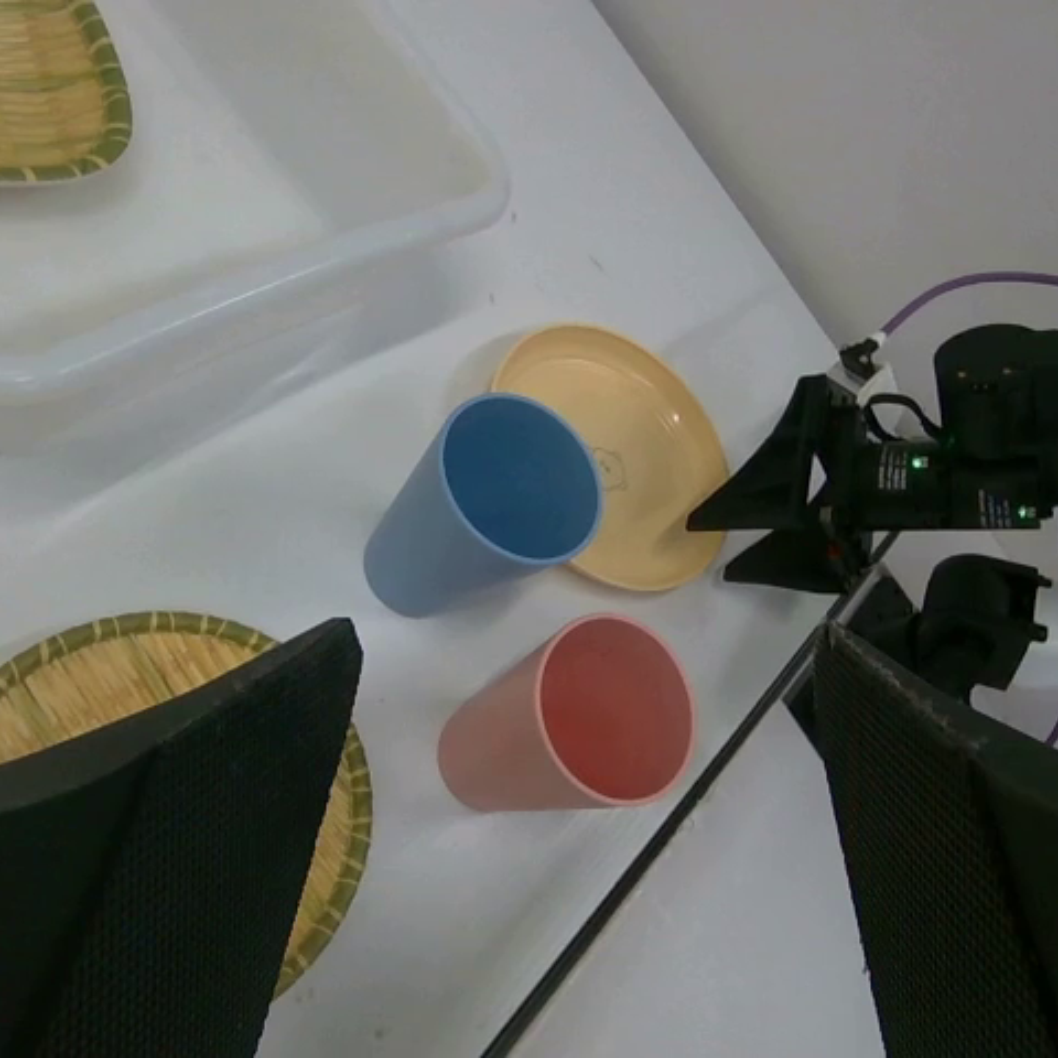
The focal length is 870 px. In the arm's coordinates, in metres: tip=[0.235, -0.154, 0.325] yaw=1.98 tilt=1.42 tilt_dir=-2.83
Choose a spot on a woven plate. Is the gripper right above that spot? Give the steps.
Woven plate: pixel (117, 666)
Spot straight below the gripper: (200, 861)
Error right in the picture: about -0.054 m
Error up in the picture: about 0.074 m
Picture right, in the arm's axes = (cos(yaw), sin(yaw)) = (cos(1.98), sin(1.98)) = (-0.398, 0.917)
Picture up, in the arm's axes = (-sin(yaw), cos(yaw)) = (-0.917, -0.398)
Move = error right * picture right + error up * picture up = -0.054 * (-0.398, 0.917) + 0.074 * (-0.917, -0.398) = (-0.046, -0.079) m
Target = tip + move = (0.235, -0.154) + (-0.046, -0.079) = (0.189, -0.233) m
Distance to move = sqrt((-0.046)^2 + (-0.079)^2) = 0.091 m
Lined up (within 0.02 m)? 0.091 >= 0.02, so no
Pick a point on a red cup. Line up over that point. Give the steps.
Red cup: pixel (583, 726)
Spot straight below the gripper: (200, 861)
Error right in the picture: about 0.162 m
Error up in the picture: about 0.078 m
Picture right, in the arm's axes = (cos(yaw), sin(yaw)) = (cos(1.98), sin(1.98)) = (-0.398, 0.917)
Picture up, in the arm's axes = (-sin(yaw), cos(yaw)) = (-0.917, -0.398)
Move = error right * picture right + error up * picture up = 0.162 * (-0.398, 0.917) + 0.078 * (-0.917, -0.398) = (-0.136, 0.118) m
Target = tip + move = (0.235, -0.154) + (-0.136, 0.118) = (0.099, -0.036) m
Distance to move = sqrt((-0.136)^2 + 0.118^2) = 0.180 m
Lined up already (within 0.02 m)? 0.180 >= 0.02, so no
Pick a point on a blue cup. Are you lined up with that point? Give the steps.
Blue cup: pixel (499, 501)
Spot straight below the gripper: (200, 861)
Error right in the picture: about 0.095 m
Error up in the picture: about 0.183 m
Picture right, in the arm's axes = (cos(yaw), sin(yaw)) = (cos(1.98), sin(1.98)) = (-0.398, 0.917)
Picture up, in the arm's axes = (-sin(yaw), cos(yaw)) = (-0.917, -0.398)
Move = error right * picture right + error up * picture up = 0.095 * (-0.398, 0.917) + 0.183 * (-0.917, -0.398) = (-0.206, 0.014) m
Target = tip + move = (0.235, -0.154) + (-0.206, 0.014) = (0.029, -0.140) m
Distance to move = sqrt((-0.206)^2 + 0.014^2) = 0.206 m
Lined up (within 0.02 m)? 0.206 >= 0.02, so no
